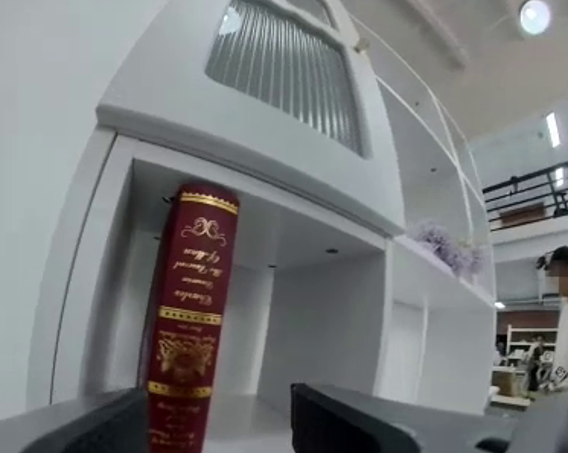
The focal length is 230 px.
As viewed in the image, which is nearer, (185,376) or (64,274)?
(64,274)

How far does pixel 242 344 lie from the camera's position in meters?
0.36

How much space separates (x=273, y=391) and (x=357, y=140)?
1.188 ft

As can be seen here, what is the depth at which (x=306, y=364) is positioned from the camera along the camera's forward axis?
279 mm

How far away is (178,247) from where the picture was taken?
13.3 cm

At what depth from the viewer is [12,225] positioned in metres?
0.20

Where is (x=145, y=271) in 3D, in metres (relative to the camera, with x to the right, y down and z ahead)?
(-0.212, 0.064, 0.307)

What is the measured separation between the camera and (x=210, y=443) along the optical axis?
6.41 inches

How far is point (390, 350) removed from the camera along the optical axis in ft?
2.07

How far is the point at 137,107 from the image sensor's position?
12.3 cm

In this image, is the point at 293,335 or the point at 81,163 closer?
the point at 81,163

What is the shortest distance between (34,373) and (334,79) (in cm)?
39.8

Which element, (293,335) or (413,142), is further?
(413,142)

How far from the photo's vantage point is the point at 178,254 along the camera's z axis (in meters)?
0.13

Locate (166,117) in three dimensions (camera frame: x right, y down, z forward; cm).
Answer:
(-6.9, -7.3, 13.2)

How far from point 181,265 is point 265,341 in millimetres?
300

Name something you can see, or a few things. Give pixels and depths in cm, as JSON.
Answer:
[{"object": "red book", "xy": [189, 332], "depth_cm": 11.7}]

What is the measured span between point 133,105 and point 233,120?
0.07 metres
